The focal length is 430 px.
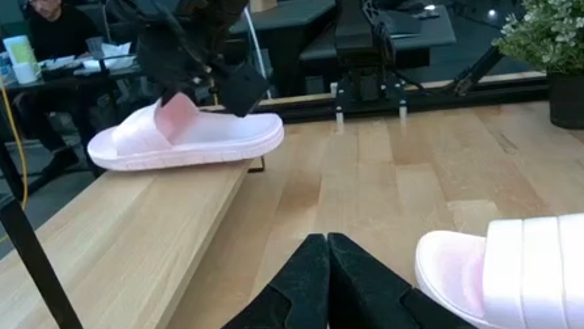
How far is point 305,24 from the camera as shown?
1.092m

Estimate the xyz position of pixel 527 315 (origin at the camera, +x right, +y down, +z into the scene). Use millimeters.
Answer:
(148, 95, 264)

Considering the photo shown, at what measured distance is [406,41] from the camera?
1.019 meters

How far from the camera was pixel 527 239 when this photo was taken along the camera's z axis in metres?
0.302

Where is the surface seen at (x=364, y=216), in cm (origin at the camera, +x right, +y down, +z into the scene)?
(8.1, 5.9, 47.3)

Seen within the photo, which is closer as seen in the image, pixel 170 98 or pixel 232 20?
pixel 232 20

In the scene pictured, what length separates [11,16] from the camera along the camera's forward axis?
3199 mm

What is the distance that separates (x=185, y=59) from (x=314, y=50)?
0.751 meters

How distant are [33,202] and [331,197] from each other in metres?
2.731

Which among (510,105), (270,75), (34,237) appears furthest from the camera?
(270,75)

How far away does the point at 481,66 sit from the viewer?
726mm

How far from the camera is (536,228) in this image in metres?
0.308

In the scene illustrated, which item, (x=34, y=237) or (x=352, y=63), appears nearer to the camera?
(x=34, y=237)

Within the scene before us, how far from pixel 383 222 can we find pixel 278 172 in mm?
205

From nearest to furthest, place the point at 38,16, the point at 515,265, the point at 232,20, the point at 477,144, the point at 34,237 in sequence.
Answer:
the point at 34,237
the point at 515,265
the point at 232,20
the point at 477,144
the point at 38,16

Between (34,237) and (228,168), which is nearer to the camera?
(34,237)

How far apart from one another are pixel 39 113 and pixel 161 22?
8.659ft

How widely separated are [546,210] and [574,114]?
24.0 centimetres

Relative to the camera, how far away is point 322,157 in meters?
0.643

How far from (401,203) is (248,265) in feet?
0.623

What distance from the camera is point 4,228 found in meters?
0.183

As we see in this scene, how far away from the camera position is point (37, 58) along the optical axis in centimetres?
236.8

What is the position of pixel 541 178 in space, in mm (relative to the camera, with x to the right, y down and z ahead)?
(289, 17, 491)
